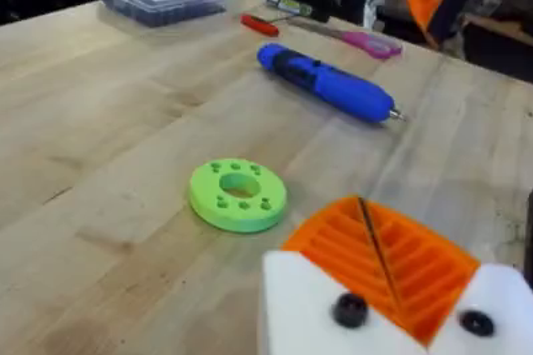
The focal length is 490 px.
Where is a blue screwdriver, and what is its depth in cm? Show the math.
Pixel: (326, 80)
Edges: (320, 99), (336, 68)
Apparent size = √((336 - 320)² + (99 - 68)²) = 35 px
Real size ≈ 4.4 cm
Distance from the camera = focal length × real size / apparent size = 490 × 4.4 / 35 = 61.6 cm
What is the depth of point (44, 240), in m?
0.374
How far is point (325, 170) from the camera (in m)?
0.523
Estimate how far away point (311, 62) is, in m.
0.654
